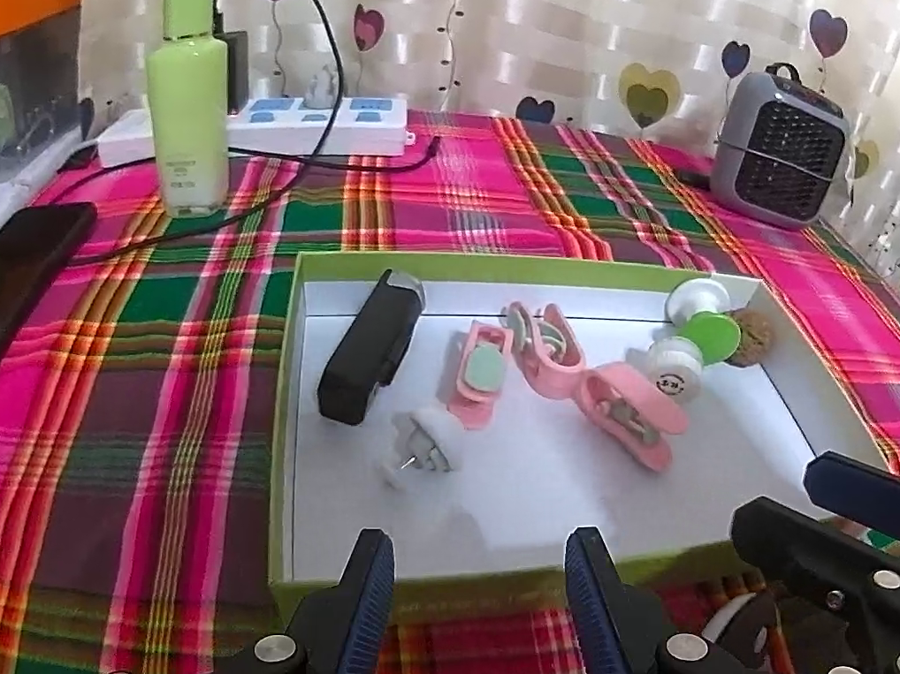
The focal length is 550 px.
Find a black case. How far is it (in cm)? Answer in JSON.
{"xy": [365, 356], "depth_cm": 19.0}
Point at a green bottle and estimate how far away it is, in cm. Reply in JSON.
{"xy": [186, 104], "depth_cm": 23.6}
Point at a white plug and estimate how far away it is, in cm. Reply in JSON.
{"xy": [421, 454], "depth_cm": 18.3}
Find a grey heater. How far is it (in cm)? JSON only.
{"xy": [780, 145], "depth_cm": 36.6}
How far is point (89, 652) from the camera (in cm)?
12.6
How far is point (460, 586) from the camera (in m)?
0.136
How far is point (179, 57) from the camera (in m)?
0.215
